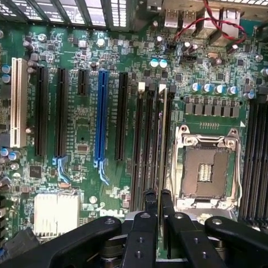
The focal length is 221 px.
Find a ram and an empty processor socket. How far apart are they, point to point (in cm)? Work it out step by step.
Ram: pixel (160, 134), depth ≈ 23.2 cm
Empty processor socket: pixel (204, 173), depth ≈ 24.3 cm
Offset in the image plane ≈ 6.6 cm
Depth offset = 24.3 − 23.2 = 1.1 cm
Straight-line distance = √(offset in the image plane² + depth offset²) = √(6.6² + 1.1²) = 6.7 cm
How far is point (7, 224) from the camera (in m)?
0.234
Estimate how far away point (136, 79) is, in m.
0.231
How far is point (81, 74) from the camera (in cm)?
21.8
